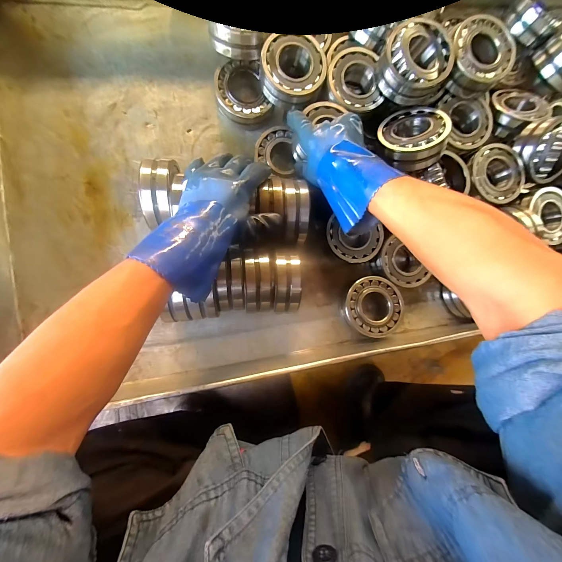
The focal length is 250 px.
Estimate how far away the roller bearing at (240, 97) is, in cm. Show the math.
Edges: (244, 61), (244, 125)
Actual size ~ 12.1 cm
Size in the image = 125 - 61 = 64 px
Depth = focal length * actual size / size in the image = 250 * 12.1 / 64 = 47.3 cm
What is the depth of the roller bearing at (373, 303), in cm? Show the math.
Edges: (372, 275), (372, 338)
Actual size ~ 12.4 cm
Size in the image = 338 - 275 = 63 px
Depth = focal length * actual size / size in the image = 250 * 12.4 / 63 = 49.2 cm
